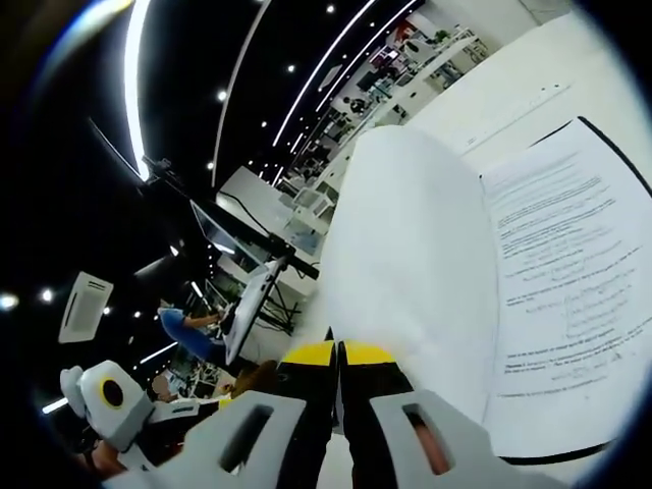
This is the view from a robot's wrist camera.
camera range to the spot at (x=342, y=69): 4.27 m
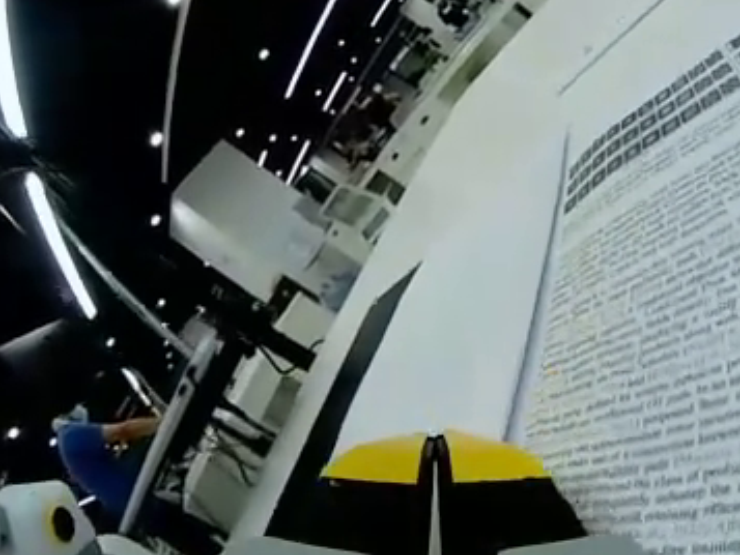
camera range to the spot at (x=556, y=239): 0.19 m
